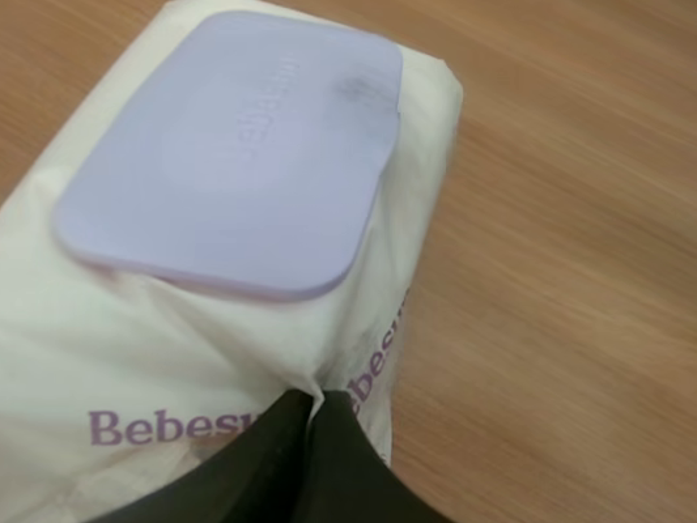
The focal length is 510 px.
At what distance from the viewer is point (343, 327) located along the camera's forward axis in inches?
4.95

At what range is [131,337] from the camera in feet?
0.368

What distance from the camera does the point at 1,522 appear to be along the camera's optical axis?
0.117 meters

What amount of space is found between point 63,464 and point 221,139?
3.37 inches

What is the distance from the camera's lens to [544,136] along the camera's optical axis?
29.4 centimetres

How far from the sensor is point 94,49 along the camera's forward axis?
0.255m

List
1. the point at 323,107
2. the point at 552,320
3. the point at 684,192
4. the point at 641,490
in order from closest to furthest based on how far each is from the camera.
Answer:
the point at 323,107 < the point at 641,490 < the point at 552,320 < the point at 684,192

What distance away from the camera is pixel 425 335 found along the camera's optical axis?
203mm

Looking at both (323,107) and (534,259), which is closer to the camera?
(323,107)

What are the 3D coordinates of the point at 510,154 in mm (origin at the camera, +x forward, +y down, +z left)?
(278, -59, -90)

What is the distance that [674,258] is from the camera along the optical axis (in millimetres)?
261

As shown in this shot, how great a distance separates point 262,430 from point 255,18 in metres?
0.137

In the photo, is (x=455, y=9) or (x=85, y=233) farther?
(x=455, y=9)

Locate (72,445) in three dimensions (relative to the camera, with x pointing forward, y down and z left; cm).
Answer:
(11.2, 4.1, 6.1)

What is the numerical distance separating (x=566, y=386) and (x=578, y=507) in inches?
1.86

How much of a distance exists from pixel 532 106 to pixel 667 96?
124 millimetres

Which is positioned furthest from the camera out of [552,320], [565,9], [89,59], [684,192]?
[565,9]

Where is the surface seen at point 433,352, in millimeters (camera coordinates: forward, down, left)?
(200, 36, -34)

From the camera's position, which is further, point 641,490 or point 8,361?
point 641,490

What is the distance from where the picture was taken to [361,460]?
0.081 meters

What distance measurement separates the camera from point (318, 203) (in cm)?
12.7

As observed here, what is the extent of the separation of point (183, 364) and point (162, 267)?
22 mm

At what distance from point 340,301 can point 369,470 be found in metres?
0.049
